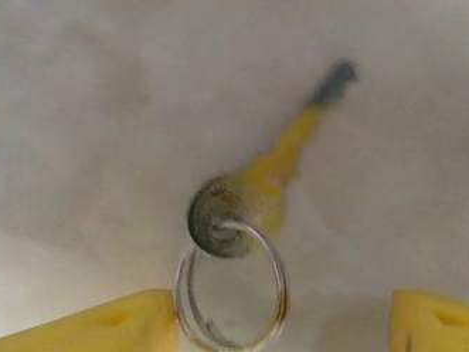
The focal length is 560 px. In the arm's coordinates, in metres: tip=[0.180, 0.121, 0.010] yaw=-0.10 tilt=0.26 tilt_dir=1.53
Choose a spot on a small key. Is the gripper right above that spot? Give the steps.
Small key: at (281, 166)
Spot straight below the gripper: (284, 300)
Offset right in the picture ≈ -0.001 m
Offset up in the picture ≈ 0.025 m
Picture right, in the arm's axes = (cos(yaw), sin(yaw)) = (cos(-0.10), sin(-0.10)) = (0.995, -0.100)
Picture up, in the arm's axes = (-sin(yaw), cos(yaw)) = (0.100, 0.995)
Move = offset right × picture right + offset up × picture up = -0.001 × (0.995, -0.100) + 0.025 × (0.100, 0.995) = (0.002, 0.025) m
New position = tip + move = (0.180, 0.121) + (0.002, 0.025) = (0.182, 0.146) m
Distance to move = √(0.002² + 0.025²) = 0.025 m
Lined up (within 0.02 m)? 0.025 ≥ 0.02, so no
